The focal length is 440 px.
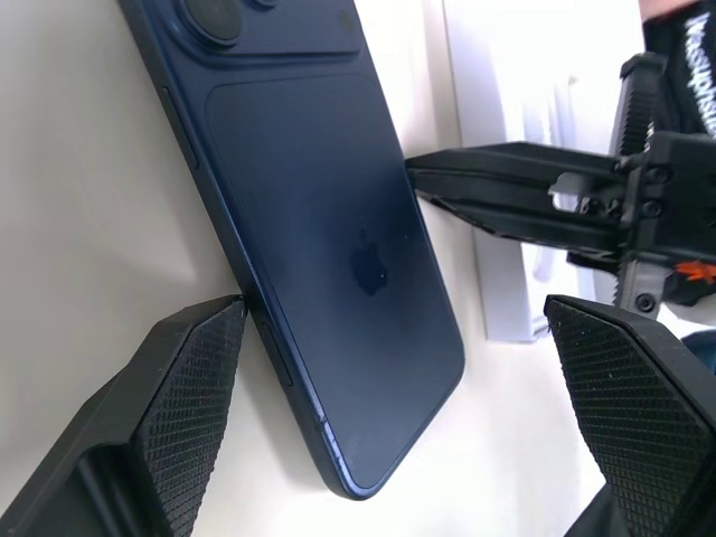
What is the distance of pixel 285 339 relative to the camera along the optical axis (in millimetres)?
97

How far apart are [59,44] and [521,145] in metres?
0.13

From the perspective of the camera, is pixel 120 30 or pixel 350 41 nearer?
pixel 120 30

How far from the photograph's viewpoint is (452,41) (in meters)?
0.19

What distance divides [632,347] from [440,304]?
3.19 inches

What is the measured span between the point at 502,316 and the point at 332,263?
0.11m

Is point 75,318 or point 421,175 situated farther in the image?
point 421,175

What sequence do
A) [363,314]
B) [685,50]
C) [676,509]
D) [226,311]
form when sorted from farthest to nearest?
[685,50] > [363,314] > [226,311] > [676,509]

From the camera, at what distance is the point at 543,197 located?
0.471 feet

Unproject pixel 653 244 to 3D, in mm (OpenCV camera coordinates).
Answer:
(86, -8, 127)

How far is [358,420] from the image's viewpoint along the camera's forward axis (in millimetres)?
111

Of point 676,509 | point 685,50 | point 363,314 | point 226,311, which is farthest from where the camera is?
point 685,50

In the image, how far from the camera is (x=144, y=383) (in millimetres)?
62

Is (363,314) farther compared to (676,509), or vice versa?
(363,314)

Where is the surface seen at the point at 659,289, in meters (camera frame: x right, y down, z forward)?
(0.090, 0.005, 0.130)

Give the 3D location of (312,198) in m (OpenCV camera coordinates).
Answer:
(-0.011, -0.018, 0.108)

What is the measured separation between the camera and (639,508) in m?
0.07

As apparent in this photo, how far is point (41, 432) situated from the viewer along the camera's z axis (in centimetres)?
7.5

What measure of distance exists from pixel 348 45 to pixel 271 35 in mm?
30

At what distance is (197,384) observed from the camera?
0.235ft

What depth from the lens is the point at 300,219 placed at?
0.341 ft

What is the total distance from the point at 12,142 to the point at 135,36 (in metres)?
0.03
